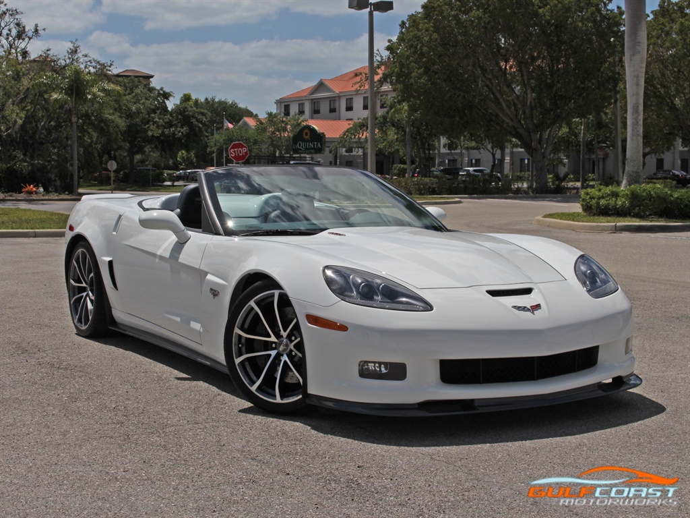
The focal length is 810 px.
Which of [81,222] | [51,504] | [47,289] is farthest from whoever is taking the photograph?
[47,289]

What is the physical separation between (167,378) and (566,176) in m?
68.9

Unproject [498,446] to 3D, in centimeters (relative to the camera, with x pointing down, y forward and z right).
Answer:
(86, 367, 70)

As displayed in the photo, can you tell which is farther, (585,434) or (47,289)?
(47,289)

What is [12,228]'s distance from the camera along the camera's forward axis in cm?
1636

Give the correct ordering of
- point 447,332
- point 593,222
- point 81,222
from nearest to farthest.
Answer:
point 447,332 → point 81,222 → point 593,222

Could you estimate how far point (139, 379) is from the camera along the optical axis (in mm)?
4957

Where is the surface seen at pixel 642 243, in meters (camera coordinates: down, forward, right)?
(-0.29, 14.77, 5.46)

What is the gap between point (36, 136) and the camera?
42.0m

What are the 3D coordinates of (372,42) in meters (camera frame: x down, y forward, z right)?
(-7.12, 26.47, 0.90)

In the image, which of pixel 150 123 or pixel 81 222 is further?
pixel 150 123

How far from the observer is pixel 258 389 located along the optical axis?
4195 millimetres

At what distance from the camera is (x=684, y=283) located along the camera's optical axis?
934 cm

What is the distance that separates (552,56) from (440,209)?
1384 inches

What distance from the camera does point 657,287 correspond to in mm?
8930

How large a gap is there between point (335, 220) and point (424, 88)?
117 feet

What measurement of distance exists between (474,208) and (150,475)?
2594cm

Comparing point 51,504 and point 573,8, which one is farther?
point 573,8

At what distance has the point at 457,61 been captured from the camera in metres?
39.3

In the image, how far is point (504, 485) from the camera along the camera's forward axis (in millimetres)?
3197

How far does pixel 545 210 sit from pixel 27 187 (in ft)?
82.1

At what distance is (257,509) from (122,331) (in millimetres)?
3152

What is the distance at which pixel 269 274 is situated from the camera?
415cm
